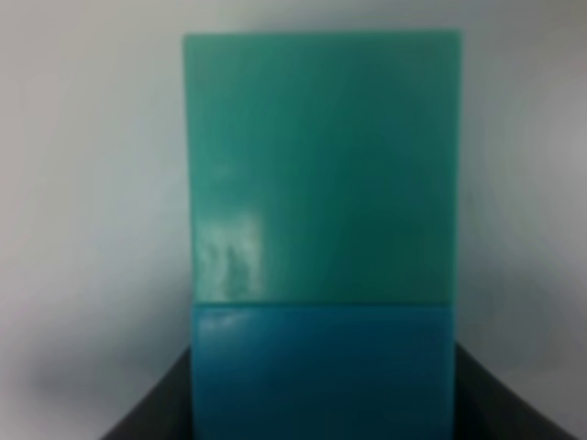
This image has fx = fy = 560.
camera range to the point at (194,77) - 9.1 cm
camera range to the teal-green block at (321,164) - 9.4 cm
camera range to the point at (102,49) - 12.2 cm
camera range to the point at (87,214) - 12.5 cm
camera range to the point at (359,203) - 9.5 cm
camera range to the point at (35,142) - 12.4 cm
